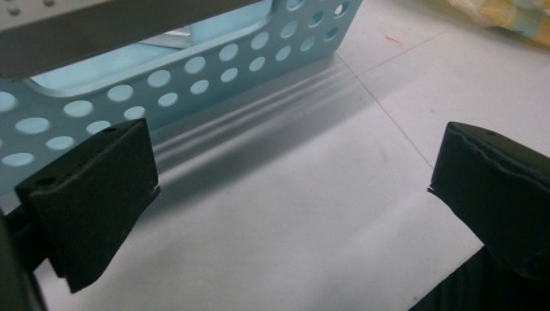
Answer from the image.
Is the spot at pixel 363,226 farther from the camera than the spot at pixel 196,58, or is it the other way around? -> The spot at pixel 363,226
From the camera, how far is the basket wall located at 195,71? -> 114 mm
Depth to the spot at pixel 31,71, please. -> 67 mm
